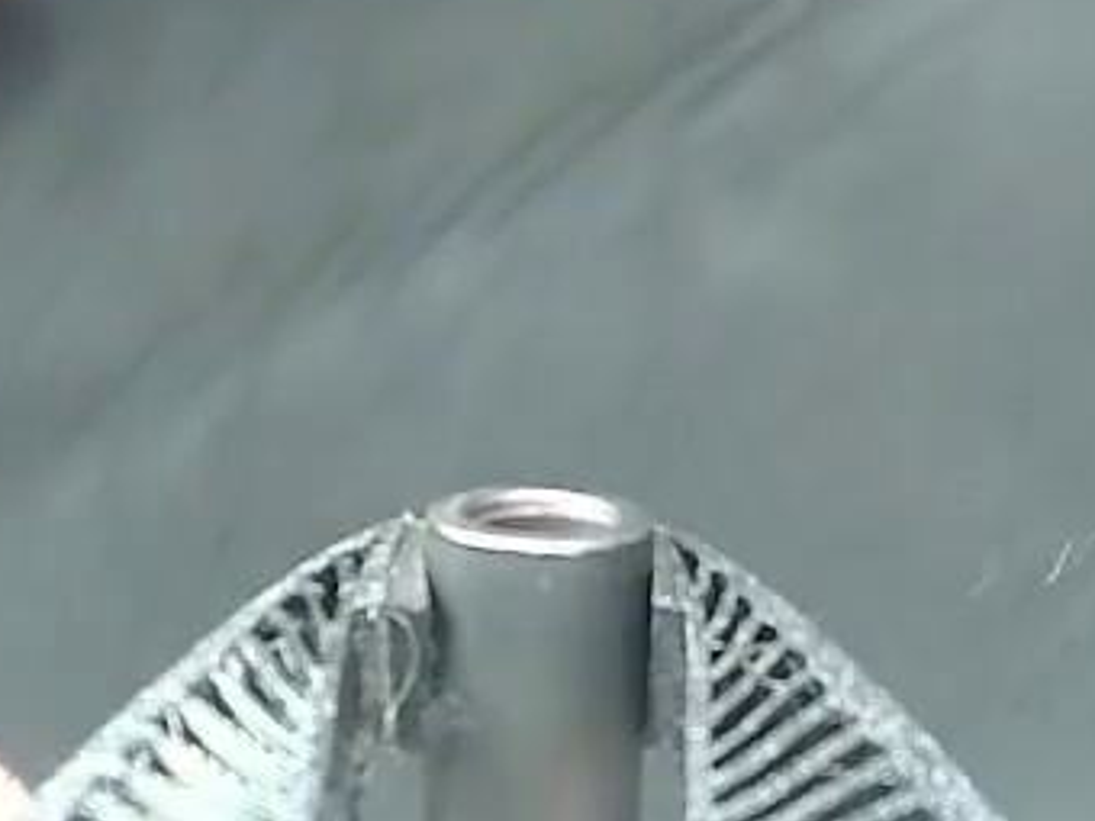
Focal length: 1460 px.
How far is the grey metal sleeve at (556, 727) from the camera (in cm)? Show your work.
Real size ~ 1.8 cm
Endpoints: (439, 726), (648, 729)
Apparent size = sqrt((648 - 439)**2 + (729 - 726)**2) = 209 px
Distance = focal length * real size / apparent size = 1460 * 1.8 / 209 = 12.6 cm
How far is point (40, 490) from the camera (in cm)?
28.4
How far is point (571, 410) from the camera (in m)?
0.265
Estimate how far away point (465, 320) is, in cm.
27.5
